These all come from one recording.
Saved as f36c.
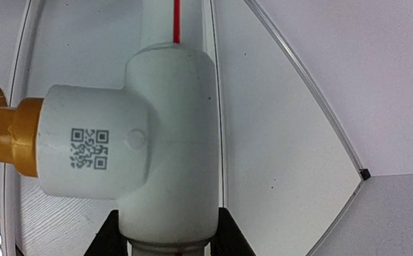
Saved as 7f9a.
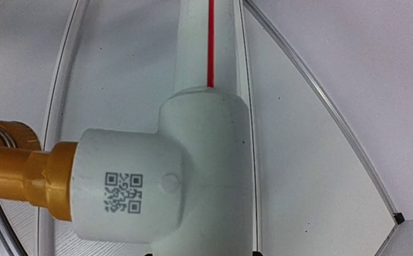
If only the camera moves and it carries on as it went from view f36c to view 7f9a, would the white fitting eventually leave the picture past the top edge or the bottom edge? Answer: The bottom edge.
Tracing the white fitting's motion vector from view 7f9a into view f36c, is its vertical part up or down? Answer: Up.
